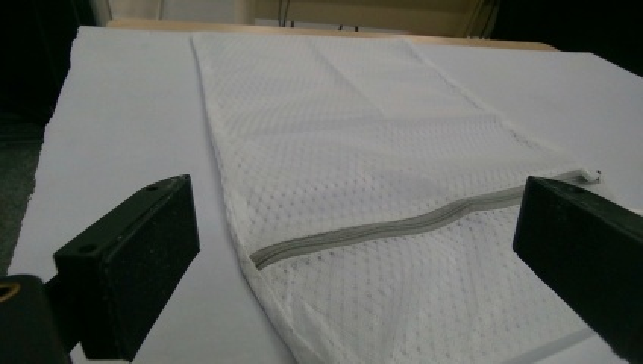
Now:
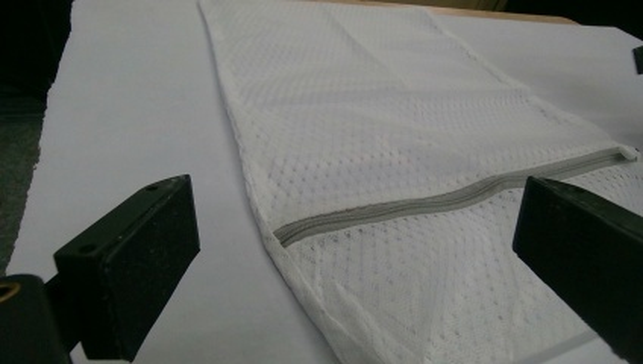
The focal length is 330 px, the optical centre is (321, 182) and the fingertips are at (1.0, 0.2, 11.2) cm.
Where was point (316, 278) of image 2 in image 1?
[286, 298]
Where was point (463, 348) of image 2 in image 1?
[423, 363]
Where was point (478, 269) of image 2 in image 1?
[442, 288]
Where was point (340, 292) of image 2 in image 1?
[308, 311]
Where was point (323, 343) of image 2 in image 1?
[291, 360]
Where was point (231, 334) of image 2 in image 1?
[205, 353]
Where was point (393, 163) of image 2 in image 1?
[366, 188]
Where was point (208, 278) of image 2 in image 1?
[187, 300]
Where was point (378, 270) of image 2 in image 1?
[345, 291]
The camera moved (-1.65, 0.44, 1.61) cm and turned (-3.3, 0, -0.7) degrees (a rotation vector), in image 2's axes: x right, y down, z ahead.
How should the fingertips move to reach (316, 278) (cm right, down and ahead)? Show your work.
In image 1: (286, 298)
Lens distortion: small
With the camera's turn undone = (286, 298) rotated by (3.3, 0, 0.7) degrees = (285, 277)
Disparity in x = 285 - 316 = -31 px
Pixels from centre = 285 - 321 = -36 px
Depth = (focal length * move right - pixels from centre * move ahead) / disparity = (330 * (-1.65) - (-36) * 1.61) / (-31) = (-544.5 - (-57.96)) / (-31) = -486.54 / (-31) = 15.7 cm
Right of the camera = (x - centre x) * depth / focal length = (316 - 321) * 15.7 / 330 = -0.2 cm
Down from the camera = (y - centre y) * depth / focal length = (278 - 182) * 15.7 / 330 = 4.6 cm
Offset = (right, down, depth) - fingertips = (-0.2, 4.6, 15.7) - (1.0, 0.2, 11.2) = (-1.2, 4.4, 4.5) cm
Between the fingers? no
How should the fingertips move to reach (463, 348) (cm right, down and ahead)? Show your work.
In image 1: (423, 363)
Lens distortion: small
With the camera's turn undone = (423, 363) rotated by (3.3, 0, 0.7) degrees = (418, 340)
Disparity in x = 418 - 463 = -45 px
Pixels from centre = 418 - 321 = 97 px
Depth = (focal length * move right - pixels from centre * move ahead) / disparity = (330 * (-1.65) - 97 * 1.61) / (-45) = (-544.5 - 156.17) / (-45) = -700.67 / (-45) = 15.6 cm
Right of the camera = (x - centre x) * depth / focal length = (463 - 321) * 15.6 / 330 = 6.7 cm
Down from the camera = (y - centre y) * depth / focal length = (348 - 182) * 15.6 / 330 = 7.8 cm
Offset = (right, down, depth) - fingertips = (6.7, 7.8, 15.6) - (1.0, 0.2, 11.2) = (5.7, 7.6, 4.4) cm
Between the fingers? no
